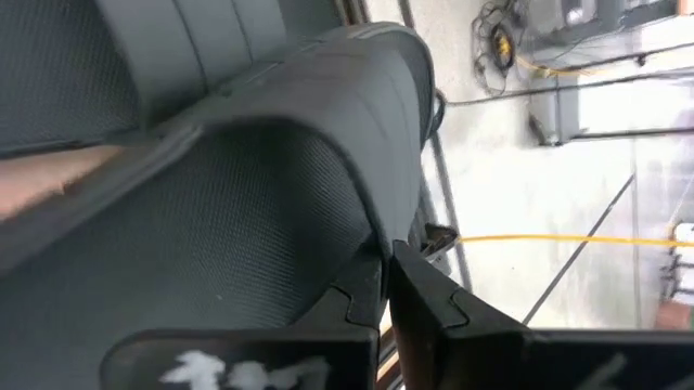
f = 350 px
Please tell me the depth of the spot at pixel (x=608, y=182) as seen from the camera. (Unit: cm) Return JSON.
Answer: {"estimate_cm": 347.6}
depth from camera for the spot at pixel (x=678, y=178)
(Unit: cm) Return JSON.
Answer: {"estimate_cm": 470.8}
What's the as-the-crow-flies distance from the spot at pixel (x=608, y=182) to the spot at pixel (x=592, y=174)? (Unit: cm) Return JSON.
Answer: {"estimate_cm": 46.5}
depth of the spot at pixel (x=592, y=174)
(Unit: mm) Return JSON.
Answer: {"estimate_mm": 3196}
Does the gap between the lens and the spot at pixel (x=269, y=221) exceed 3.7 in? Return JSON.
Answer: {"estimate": true}
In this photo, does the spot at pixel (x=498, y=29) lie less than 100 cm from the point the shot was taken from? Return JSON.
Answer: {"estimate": false}
